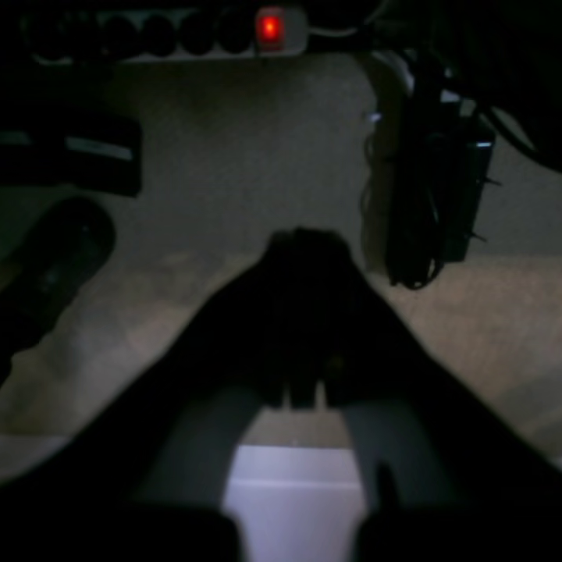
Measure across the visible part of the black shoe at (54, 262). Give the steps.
Actual size ~ 23.1 cm
Endpoints: (14, 313), (99, 206)
Apparent size = sqrt((99 - 14)**2 + (313 - 206)**2) = 137 px
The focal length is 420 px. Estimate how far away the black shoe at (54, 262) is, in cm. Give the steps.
Distance = focal length * actual size / apparent size = 420 * 23.1 / 137 = 70.8 cm
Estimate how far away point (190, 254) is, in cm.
75.1
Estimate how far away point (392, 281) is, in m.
0.72
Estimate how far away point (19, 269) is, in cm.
77.1
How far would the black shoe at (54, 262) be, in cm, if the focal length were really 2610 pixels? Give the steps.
Distance = focal length * actual size / apparent size = 2610 * 23.1 / 137 = 440.1 cm
